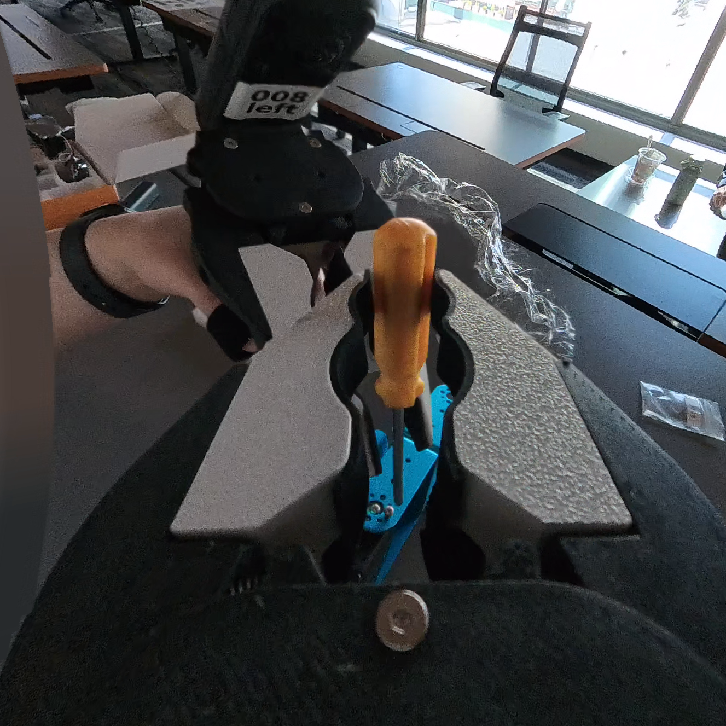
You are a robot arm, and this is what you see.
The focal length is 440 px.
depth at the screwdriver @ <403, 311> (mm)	128
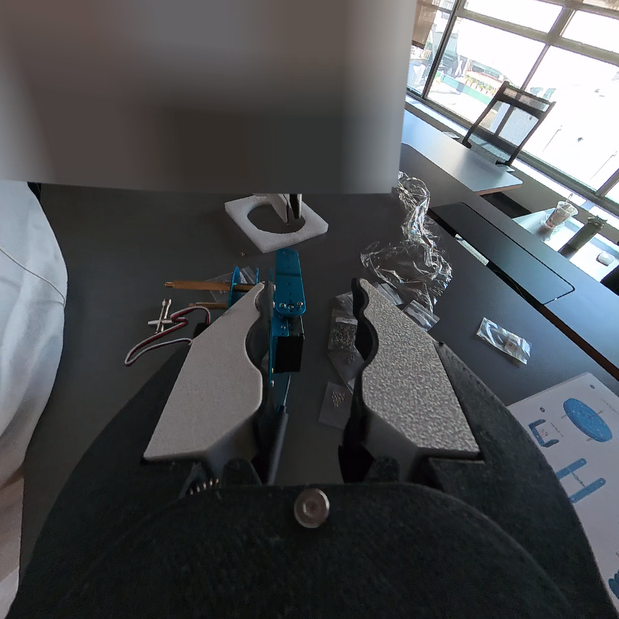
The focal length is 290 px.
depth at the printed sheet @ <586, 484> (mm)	258
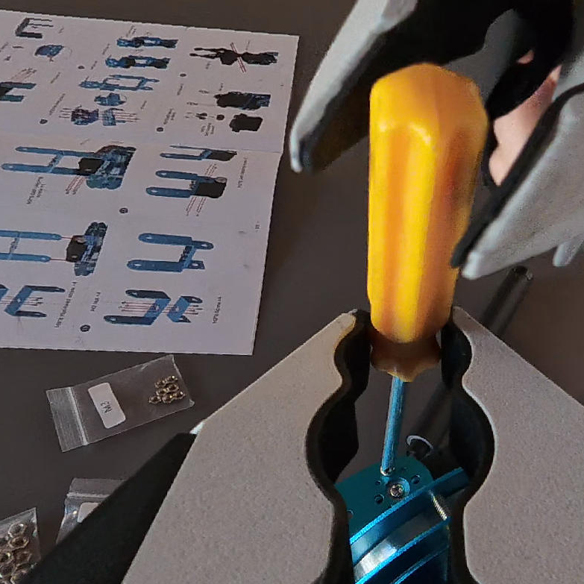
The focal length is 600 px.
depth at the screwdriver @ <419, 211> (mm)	92
